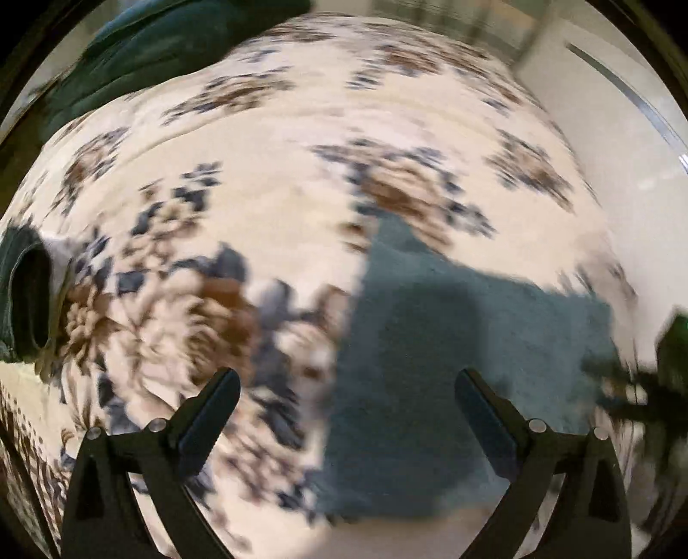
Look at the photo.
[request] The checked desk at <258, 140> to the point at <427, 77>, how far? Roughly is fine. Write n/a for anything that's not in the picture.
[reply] n/a
[request] I need the actual distance from the bed at <275, 206> to the point at <137, 259>, not the on-screen one. Roughly is fine. Write n/a for anything that's not in the picture.
[reply] I'd say 17 cm.
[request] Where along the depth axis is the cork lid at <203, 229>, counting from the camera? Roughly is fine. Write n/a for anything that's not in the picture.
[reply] n/a
